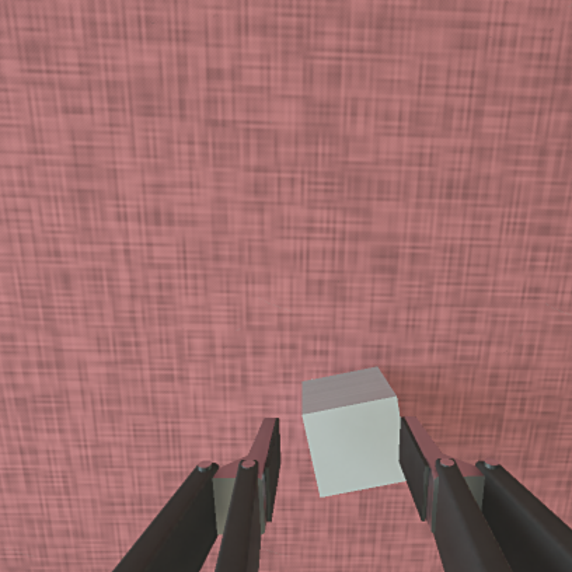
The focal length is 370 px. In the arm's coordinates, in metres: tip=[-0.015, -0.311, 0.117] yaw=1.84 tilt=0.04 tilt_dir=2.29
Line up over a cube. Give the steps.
Cube: at (352, 431)
Where the gripper would land: (334, 413)
Offset right in the picture ≈ 0.010 m
Offset up in the picture ≈ -0.011 m
Picture right, in the arm's axes = (cos(yaw), sin(yaw)) = (cos(1.84), sin(1.84)) = (-0.266, 0.964)
Picture up, in the arm's axes = (-sin(yaw), cos(yaw)) = (-0.964, -0.266)
Move = offset right * picture right + offset up * picture up = 0.010 * (-0.266, 0.964) + (-0.011) * (-0.964, -0.266) = (0.008, 0.013) m
Goal = tip + move = (-0.015, -0.311) + (0.008, 0.013) = (-0.007, -0.298) m
Distance to move = sqrt(0.008^2 + 0.013^2) = 0.015 m
Lined up already (within 0.02 m)? 0.015 < 0.02, so yes
